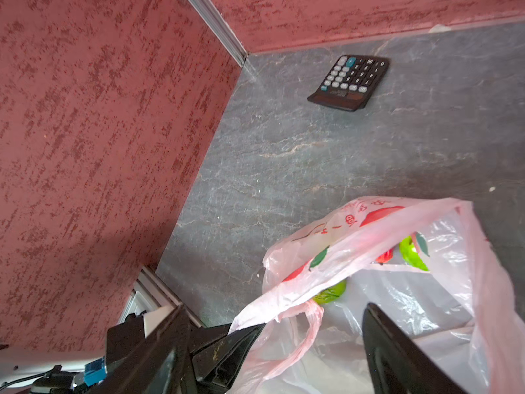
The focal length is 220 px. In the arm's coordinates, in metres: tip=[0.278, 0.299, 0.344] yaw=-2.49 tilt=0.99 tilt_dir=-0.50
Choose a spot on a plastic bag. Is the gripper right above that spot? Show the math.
Plastic bag: at (465, 343)
Going straight down, the gripper lands at: (380, 298)
Error right in the picture ≈ 0.094 m
Error up in the picture ≈ -0.050 m
Picture right, in the arm's axes = (cos(yaw), sin(yaw)) = (cos(-2.49), sin(-2.49)) = (-0.795, -0.606)
Picture up, in the arm's axes = (-sin(yaw), cos(yaw)) = (0.606, -0.795)
Move = error right × picture right + error up × picture up = 0.094 × (-0.795, -0.606) + (-0.050) × (0.606, -0.795) = (-0.105, -0.017) m
Target = tip + move = (0.278, 0.299) + (-0.105, -0.017) = (0.173, 0.282) m
Distance to move = √((-0.105)² + (-0.017)²) = 0.106 m
Lined up (within 0.02 m)? 0.106 ≥ 0.02, so no
